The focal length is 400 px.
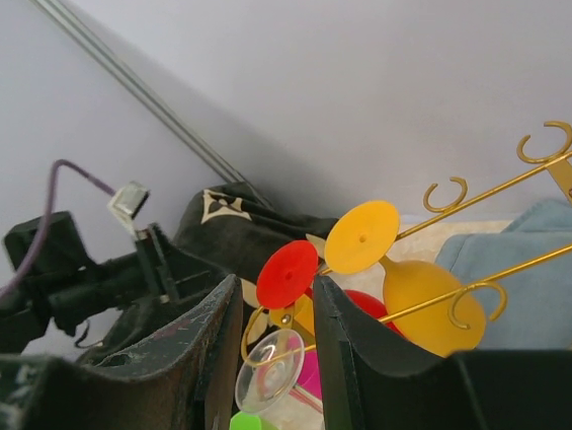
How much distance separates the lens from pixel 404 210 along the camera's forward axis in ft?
2.713

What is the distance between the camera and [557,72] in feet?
1.500

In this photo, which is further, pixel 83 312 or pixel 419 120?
pixel 419 120

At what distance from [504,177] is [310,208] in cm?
49.8

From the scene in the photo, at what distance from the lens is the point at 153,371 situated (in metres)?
0.061

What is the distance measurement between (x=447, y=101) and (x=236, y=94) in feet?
1.363

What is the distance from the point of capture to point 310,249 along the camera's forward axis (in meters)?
0.369

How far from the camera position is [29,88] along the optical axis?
0.824 meters

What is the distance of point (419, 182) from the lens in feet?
2.408

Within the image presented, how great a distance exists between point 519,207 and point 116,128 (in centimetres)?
84.1

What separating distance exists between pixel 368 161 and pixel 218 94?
0.341m

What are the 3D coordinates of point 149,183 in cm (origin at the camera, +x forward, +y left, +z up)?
(95.7, 32.8, 7.6)

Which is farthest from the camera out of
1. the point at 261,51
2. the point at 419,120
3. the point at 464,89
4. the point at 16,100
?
the point at 16,100

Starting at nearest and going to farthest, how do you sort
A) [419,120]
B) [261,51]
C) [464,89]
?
[464,89] < [419,120] < [261,51]

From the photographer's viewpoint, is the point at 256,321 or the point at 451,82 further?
the point at 256,321

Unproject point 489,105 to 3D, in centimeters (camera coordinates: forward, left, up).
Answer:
(53.6, -27.6, 14.7)

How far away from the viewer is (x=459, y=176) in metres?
0.669

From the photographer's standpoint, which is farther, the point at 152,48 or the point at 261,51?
the point at 152,48

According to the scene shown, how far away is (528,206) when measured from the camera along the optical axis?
624 millimetres

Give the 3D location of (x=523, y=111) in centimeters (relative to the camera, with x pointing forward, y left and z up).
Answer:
(51.5, -31.1, 13.6)

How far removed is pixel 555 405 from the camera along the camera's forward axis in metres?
0.031

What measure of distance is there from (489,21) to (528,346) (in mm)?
392

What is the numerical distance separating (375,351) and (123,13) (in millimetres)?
882
